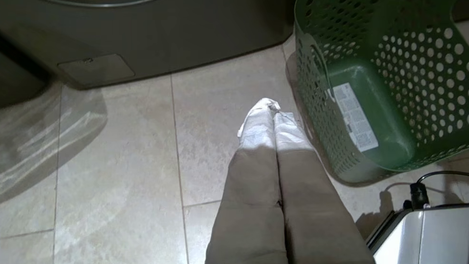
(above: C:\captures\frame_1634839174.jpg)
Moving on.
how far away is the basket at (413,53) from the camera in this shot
65.8 centimetres

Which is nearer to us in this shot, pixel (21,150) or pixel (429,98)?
pixel (429,98)

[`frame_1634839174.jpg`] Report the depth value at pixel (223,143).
82.3 centimetres

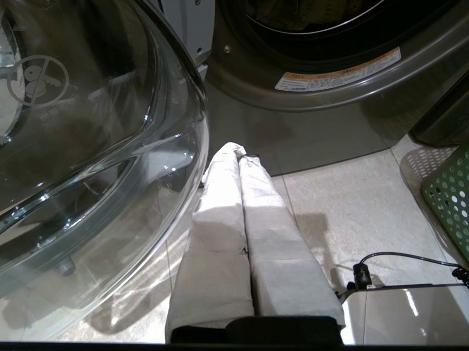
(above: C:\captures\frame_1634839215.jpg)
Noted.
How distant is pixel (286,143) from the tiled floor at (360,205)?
29.0 centimetres

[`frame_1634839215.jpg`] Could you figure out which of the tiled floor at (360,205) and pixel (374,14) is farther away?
the tiled floor at (360,205)

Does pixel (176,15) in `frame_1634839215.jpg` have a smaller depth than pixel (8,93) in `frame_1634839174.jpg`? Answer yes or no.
yes

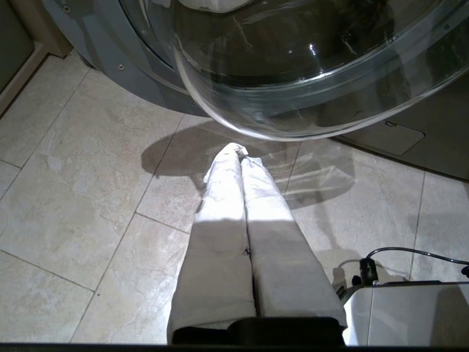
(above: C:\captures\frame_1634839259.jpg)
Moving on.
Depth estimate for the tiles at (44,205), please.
77.1 centimetres

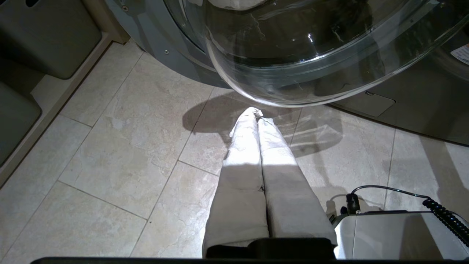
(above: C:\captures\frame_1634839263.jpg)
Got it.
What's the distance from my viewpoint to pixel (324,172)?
78.8 centimetres

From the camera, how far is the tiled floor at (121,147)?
81.6 centimetres

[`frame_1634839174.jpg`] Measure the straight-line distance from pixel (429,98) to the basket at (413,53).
10.2 centimetres

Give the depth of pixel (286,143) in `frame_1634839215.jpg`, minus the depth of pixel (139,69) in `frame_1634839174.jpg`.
-11.4 centimetres

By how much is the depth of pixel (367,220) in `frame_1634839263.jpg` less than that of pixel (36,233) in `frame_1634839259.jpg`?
24.9 centimetres

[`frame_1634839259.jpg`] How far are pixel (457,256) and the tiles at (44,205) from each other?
103.1 centimetres

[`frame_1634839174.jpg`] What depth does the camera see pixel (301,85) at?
71.1 centimetres

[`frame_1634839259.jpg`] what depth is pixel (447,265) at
79.4 centimetres

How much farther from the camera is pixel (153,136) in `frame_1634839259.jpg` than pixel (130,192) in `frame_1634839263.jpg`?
11.7 centimetres

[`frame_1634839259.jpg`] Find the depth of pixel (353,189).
85.6 centimetres

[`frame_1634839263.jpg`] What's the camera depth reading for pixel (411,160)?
80.6 centimetres

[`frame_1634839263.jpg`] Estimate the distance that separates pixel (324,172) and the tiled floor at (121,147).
69.2 centimetres

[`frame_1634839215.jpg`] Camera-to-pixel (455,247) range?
83.1 centimetres

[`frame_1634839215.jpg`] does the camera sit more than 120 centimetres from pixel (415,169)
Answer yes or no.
no

